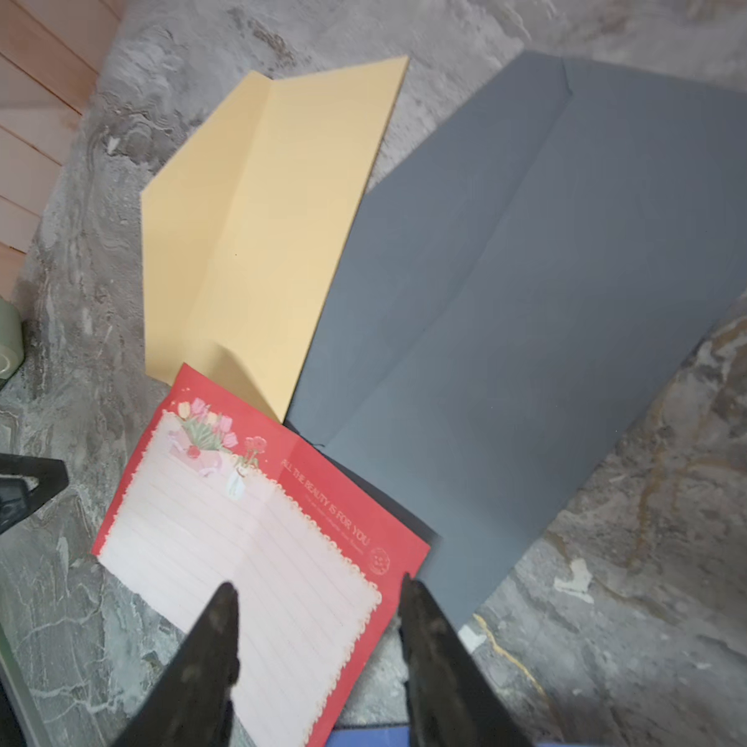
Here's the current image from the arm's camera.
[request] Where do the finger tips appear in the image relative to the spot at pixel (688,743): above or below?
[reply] The finger tips appear above the spot at pixel (688,743) in the image.
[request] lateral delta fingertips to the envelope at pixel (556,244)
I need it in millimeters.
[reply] 97 mm to the right or so.
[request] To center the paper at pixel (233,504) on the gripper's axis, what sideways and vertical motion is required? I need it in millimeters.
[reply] Move 54 mm to the left and 85 mm down.
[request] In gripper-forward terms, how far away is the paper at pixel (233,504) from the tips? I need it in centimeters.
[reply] About 12.0 cm along the axis.
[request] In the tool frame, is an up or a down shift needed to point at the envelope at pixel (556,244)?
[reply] Move up.
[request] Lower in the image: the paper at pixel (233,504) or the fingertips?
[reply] The fingertips are lower in the image.
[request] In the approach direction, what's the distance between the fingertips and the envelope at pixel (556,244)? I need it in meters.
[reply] Still 0.118 m.
